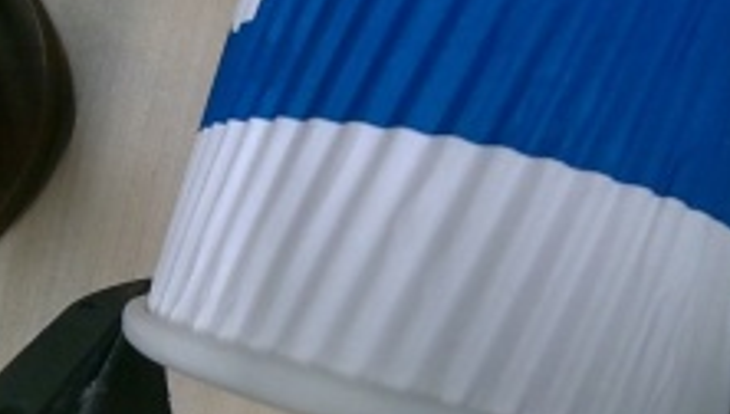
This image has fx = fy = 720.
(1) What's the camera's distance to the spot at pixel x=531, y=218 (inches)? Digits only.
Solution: 2.4
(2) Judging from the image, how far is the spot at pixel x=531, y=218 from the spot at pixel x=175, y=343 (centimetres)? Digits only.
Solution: 3.4
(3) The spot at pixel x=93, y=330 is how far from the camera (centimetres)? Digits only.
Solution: 8.1
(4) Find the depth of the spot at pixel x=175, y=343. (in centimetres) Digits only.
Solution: 6.5
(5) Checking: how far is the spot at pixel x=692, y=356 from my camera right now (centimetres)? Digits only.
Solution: 6.7
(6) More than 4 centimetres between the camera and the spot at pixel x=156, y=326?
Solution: Yes
